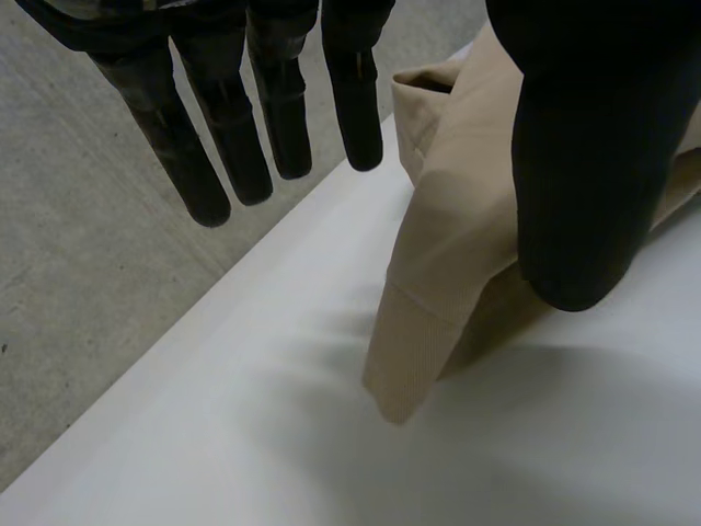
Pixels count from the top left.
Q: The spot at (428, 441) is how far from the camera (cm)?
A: 13.7cm.
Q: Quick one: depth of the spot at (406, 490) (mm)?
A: Its depth is about 126mm.
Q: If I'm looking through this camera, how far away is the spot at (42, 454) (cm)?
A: It's roughly 42.5cm from the lens.
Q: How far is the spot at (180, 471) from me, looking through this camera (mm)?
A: 209mm from the camera.
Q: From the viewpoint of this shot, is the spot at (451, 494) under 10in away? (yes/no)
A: yes
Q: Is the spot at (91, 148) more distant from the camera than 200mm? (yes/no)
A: yes
